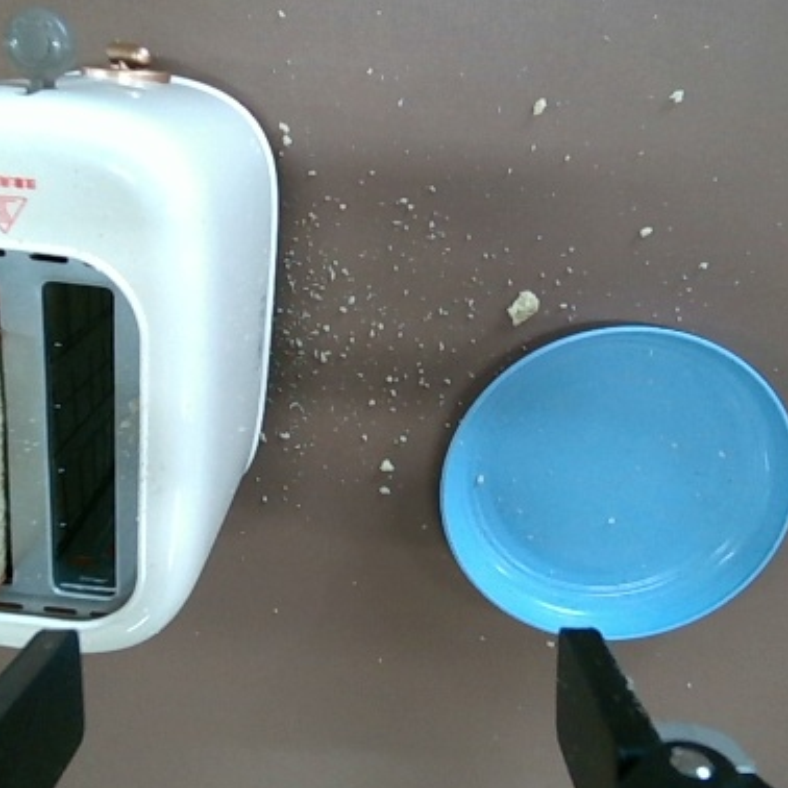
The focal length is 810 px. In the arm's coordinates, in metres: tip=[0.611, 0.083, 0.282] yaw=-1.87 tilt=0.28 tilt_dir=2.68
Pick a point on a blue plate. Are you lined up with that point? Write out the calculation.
Blue plate: at (622, 480)
Spot straight below the gripper: (377, 266)
Gap right in the picture ≈ 0.141 m
Gap up in the picture ≈ -0.127 m
Picture right, in the arm's axes = (cos(yaw), sin(yaw)) = (cos(-1.87), sin(-1.87)) = (-0.295, -0.956)
Picture up, in the arm's axes = (-sin(yaw), cos(yaw)) = (0.956, -0.295)
Move = gap right × picture right + gap up × picture up = 0.141 × (-0.295, -0.956) + (-0.127) × (0.956, -0.295) = (-0.163, -0.097) m
Goal = tip + move = (0.611, 0.083) + (-0.163, -0.097) = (0.448, -0.014) m
Distance to move = √((-0.163)² + (-0.097)²) = 0.190 m
Lined up (within 0.02 m)? 0.190 ≥ 0.02, so no
